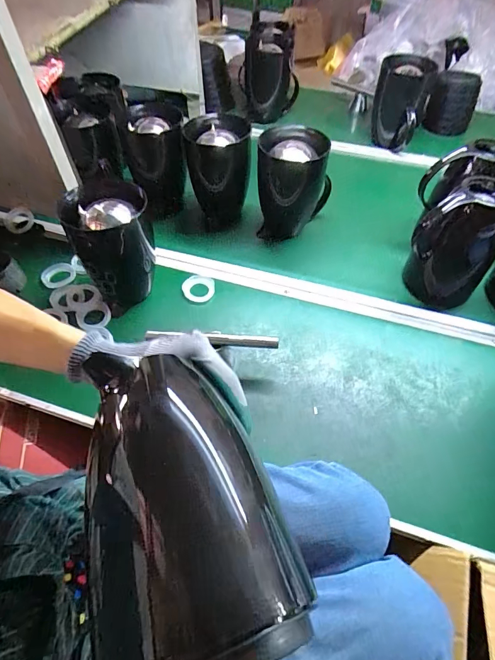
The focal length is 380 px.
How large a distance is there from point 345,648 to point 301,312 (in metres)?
0.476

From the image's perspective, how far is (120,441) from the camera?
0.326 metres

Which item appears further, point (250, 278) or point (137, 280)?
point (250, 278)

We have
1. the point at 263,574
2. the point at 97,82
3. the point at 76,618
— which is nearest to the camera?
the point at 263,574

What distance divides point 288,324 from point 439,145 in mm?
915

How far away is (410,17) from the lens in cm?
156.0

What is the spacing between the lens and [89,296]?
69.8 centimetres

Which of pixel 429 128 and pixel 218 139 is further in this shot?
pixel 429 128

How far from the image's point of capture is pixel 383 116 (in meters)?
0.977

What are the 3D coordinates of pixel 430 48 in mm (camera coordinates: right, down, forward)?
(729, -1123, 1508)

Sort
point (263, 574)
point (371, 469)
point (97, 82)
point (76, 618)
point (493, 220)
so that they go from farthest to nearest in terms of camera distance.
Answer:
point (97, 82), point (493, 220), point (371, 469), point (76, 618), point (263, 574)

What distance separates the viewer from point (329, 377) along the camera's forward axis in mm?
602

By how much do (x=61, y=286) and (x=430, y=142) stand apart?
112.3 cm

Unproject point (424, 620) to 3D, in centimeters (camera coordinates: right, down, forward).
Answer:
(14.5, 23.9, 31.2)

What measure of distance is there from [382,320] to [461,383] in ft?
0.525

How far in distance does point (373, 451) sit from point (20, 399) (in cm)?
53.1

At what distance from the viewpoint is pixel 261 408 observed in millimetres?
578

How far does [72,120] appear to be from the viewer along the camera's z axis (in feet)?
2.561

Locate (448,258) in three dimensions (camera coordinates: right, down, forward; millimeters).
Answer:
(347, -124, 655)

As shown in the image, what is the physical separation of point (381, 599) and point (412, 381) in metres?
0.343

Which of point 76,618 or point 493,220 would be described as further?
point 493,220

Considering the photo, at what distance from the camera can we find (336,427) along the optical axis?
1.815 feet

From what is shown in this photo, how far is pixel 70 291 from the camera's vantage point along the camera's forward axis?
0.699 meters
